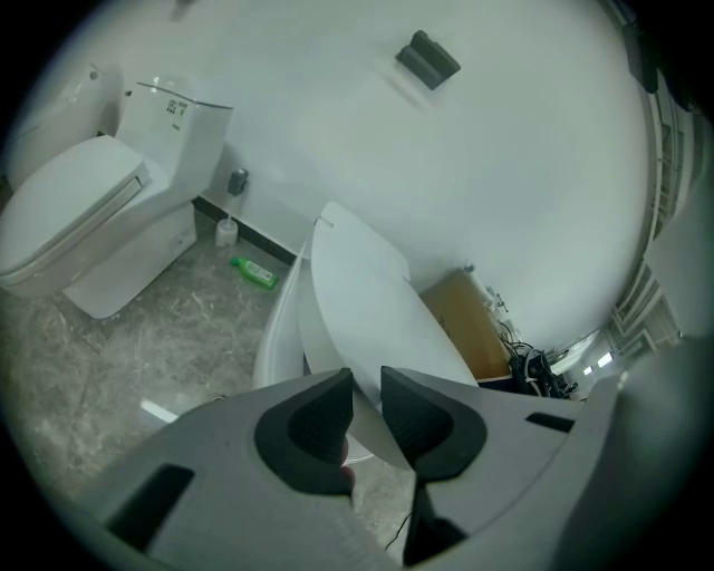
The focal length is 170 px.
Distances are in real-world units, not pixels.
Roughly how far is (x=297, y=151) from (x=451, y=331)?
986mm

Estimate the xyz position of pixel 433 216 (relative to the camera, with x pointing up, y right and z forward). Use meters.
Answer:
(0.298, 0.303, 0.670)

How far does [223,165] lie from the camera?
0.507m

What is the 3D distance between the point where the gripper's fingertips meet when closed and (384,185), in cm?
65.8

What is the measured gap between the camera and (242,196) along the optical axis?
0.618 metres

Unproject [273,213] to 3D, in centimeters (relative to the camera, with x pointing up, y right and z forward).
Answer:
(33.0, -40.8, 68.3)

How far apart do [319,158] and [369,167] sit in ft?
0.622

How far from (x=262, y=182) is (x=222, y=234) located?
31.1 centimetres

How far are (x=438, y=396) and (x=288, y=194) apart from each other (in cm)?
78.8

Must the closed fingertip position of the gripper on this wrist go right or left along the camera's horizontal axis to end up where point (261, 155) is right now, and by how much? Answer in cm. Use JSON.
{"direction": "left", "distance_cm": 40.5}

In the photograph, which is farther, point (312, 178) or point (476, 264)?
point (476, 264)

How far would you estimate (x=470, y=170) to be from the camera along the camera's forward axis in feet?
1.684

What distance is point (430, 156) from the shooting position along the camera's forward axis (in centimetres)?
50.2

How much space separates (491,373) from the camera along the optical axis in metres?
0.478

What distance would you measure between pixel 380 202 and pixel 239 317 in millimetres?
740

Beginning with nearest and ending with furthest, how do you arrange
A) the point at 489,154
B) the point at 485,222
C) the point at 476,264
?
the point at 489,154
the point at 485,222
the point at 476,264

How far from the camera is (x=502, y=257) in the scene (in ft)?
2.546

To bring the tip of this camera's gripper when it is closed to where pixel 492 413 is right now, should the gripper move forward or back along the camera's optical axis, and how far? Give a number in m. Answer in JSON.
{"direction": "back", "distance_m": 0.064}

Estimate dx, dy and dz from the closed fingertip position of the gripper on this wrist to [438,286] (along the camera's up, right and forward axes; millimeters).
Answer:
(51, 427, 813)

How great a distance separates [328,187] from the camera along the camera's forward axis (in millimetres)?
607

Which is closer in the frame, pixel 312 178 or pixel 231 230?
pixel 312 178

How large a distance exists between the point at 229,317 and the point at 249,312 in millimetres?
85

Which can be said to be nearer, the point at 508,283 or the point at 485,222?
the point at 485,222

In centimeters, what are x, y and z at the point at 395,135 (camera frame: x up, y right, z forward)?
(51.9, 11.1, 46.2)

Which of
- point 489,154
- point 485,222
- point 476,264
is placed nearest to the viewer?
point 489,154

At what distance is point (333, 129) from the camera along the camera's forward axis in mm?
455

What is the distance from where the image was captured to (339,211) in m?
0.536
